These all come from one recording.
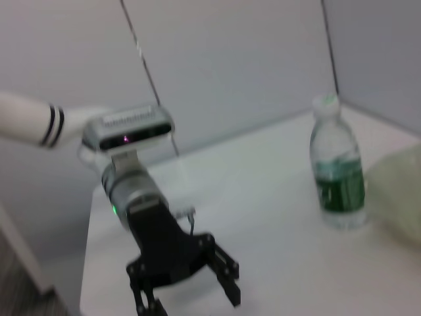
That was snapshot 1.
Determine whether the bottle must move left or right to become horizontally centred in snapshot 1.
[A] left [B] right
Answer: [A]
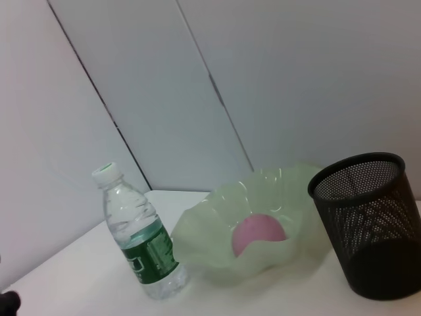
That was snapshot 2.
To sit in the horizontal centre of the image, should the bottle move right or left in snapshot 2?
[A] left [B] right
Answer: [B]
